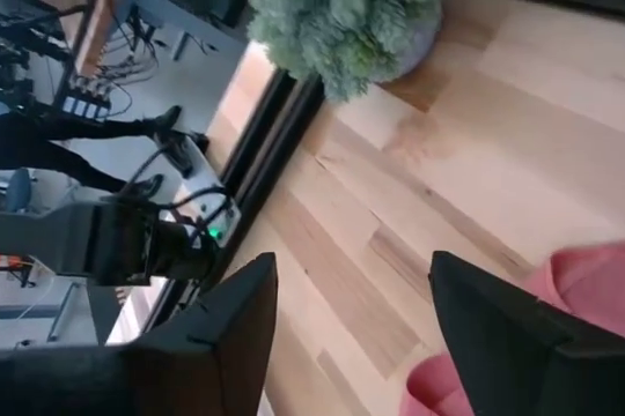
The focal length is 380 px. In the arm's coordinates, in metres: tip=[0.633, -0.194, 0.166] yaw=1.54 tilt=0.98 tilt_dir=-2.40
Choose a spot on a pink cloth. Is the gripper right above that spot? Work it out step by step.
Pink cloth: pixel (624, 284)
Going straight down, the gripper lands at: (545, 294)
Gap right in the picture: about 0.039 m
Gap up in the picture: about 0.002 m
Picture right, in the arm's axes = (cos(yaw), sin(yaw)) = (cos(1.54), sin(1.54)) = (0.031, 1.000)
Picture up, in the arm's axes = (-sin(yaw), cos(yaw)) = (-1.000, 0.031)
Move = gap right * picture right + gap up * picture up = 0.039 * (0.031, 1.000) + 0.002 * (-1.000, 0.031) = (-0.001, 0.039) m
New position = tip + move = (0.633, -0.194) + (-0.001, 0.039) = (0.632, -0.155) m
Length of the move = sqrt((-0.001)^2 + 0.039^2) = 0.039 m
Lined up (within 0.02 m)? 0.039 >= 0.02, so no
